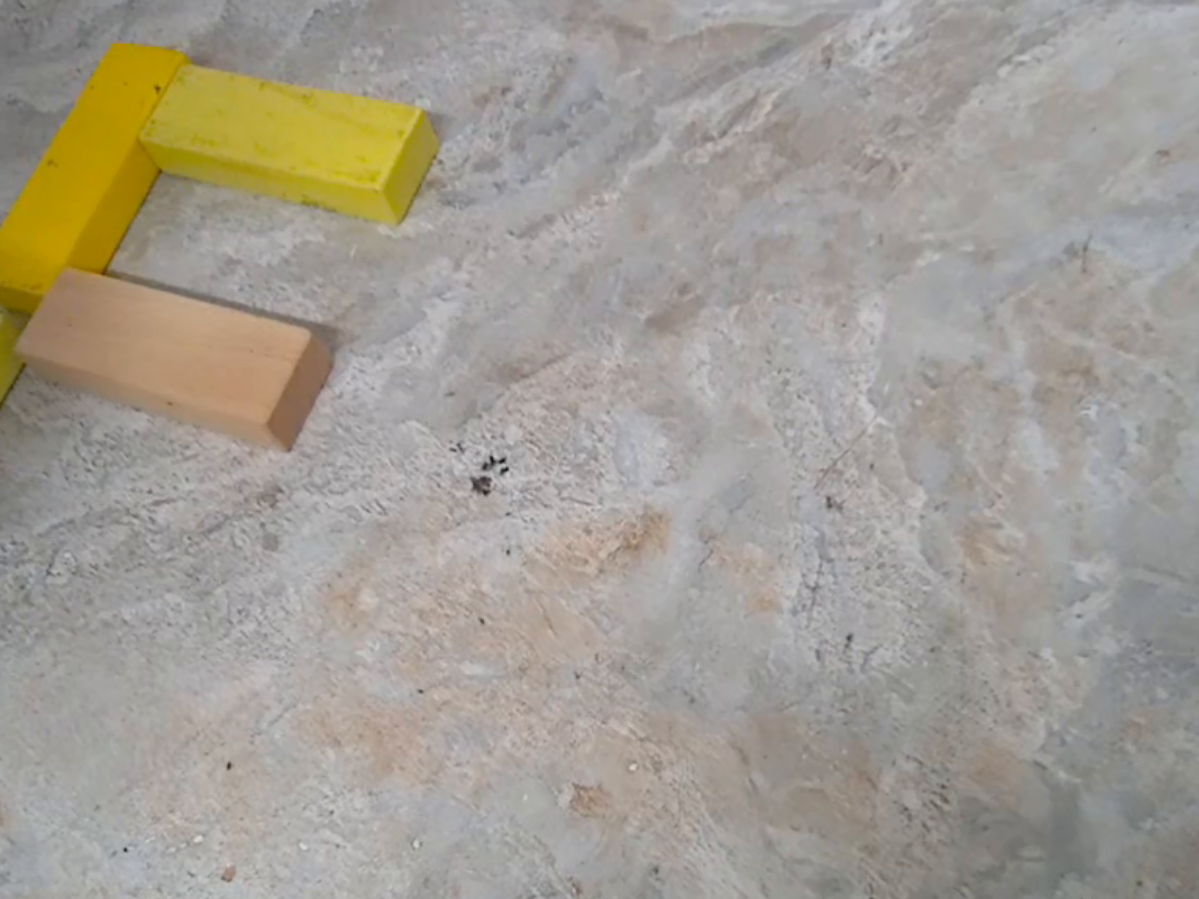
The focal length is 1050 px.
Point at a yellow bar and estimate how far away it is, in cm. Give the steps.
Position in the image: (89, 184)
Edges: (15, 310), (171, 50)
Span in pixels = √((171 − 15)² + (310 − 50)²) = 303 px
True span ≈ 9.3 cm
Depth = focal length × true span / span in pixels = 1050 × 9.3 / 303 = 32.2 cm
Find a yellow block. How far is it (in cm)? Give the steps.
Position in the image: (339, 152)
Edges: (276, 198), (301, 88)
Span in pixels = √((301 − 276)² + (198 − 88)²) = 113 px
True span ≈ 3.2 cm
Depth = focal length × true span / span in pixels = 1050 × 3.2 / 113 = 29.7 cm
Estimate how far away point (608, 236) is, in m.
0.29
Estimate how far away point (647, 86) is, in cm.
31.1
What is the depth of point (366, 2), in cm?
35.0
